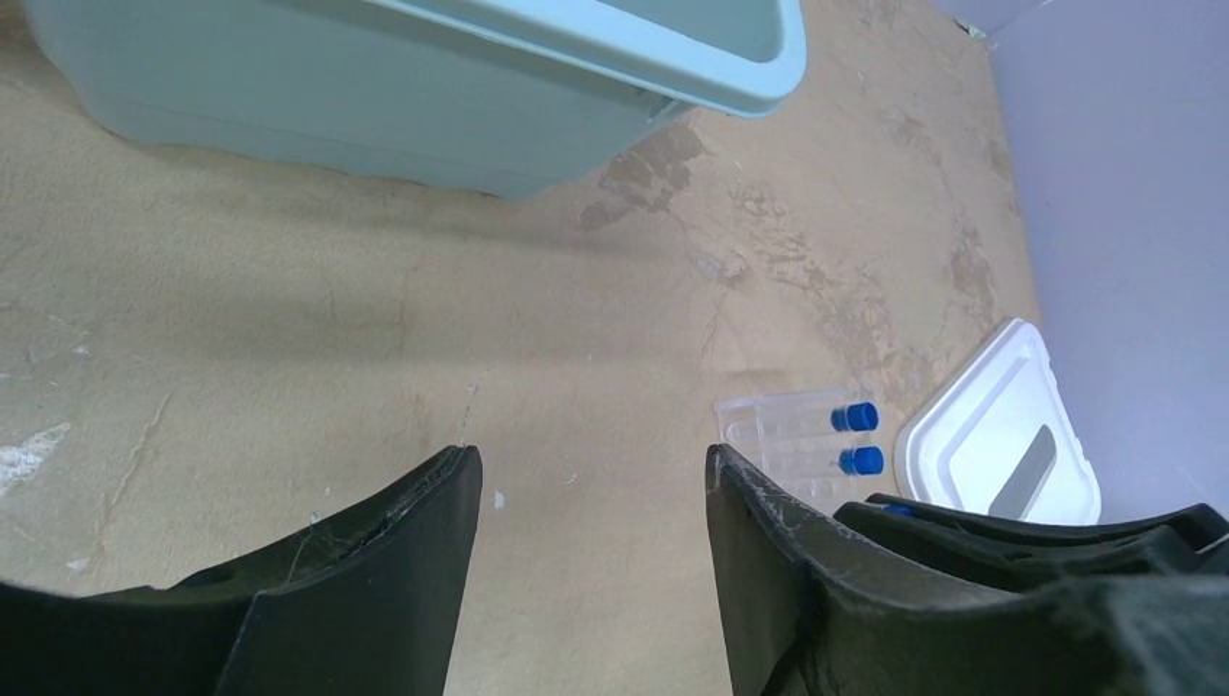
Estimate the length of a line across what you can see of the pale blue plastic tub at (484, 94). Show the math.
Physical size ≈ 20.8 cm
Edge pixels: (81, 98), (781, 98)
Size in pixels = 781 - 81 = 700 px
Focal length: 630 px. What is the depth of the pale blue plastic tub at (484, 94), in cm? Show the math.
Distance from the camera = focal length * physical size / size in pixels = 630 * 20.8 / 700 = 18.7 cm
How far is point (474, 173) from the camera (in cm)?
25.2
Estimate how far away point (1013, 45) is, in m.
0.714
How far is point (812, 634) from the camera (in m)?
0.069
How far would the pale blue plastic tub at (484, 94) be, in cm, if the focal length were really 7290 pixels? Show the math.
Distance from the camera = focal length * physical size / size in pixels = 7290 * 20.8 / 700 = 216.6 cm
